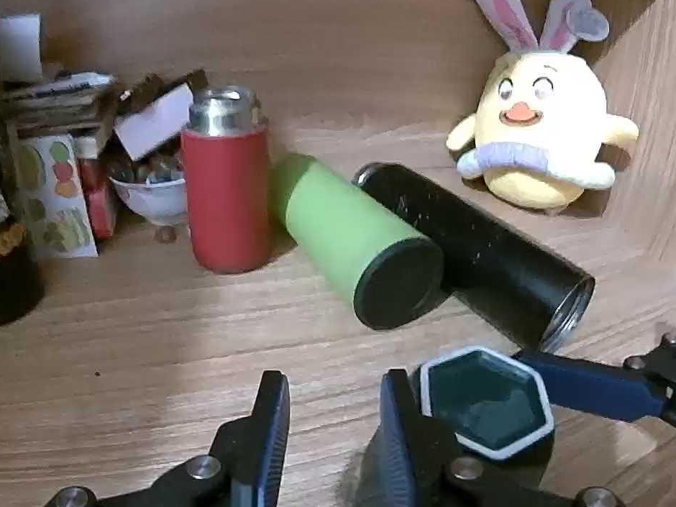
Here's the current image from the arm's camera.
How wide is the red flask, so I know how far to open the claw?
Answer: 2.2 inches.
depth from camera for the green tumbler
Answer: 9.8 inches.
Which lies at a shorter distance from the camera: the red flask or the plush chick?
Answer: The red flask.
